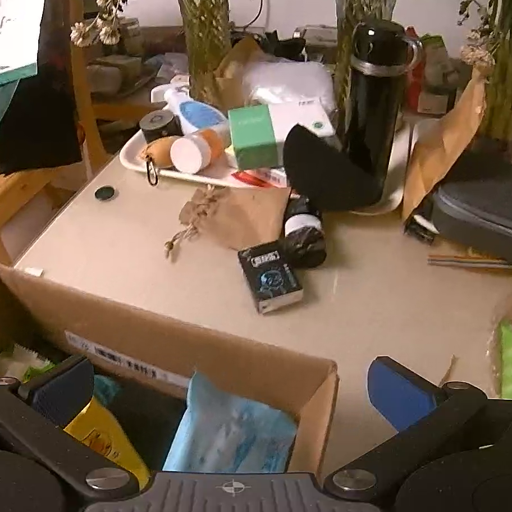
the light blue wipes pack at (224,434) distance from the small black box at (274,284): 10 in.
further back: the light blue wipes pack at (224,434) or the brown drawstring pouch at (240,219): The brown drawstring pouch.
